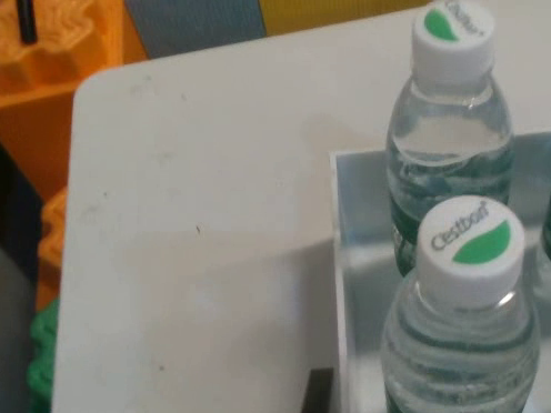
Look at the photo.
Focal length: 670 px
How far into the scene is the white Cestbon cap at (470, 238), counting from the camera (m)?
0.198 m
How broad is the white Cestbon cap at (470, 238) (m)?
0.030 m
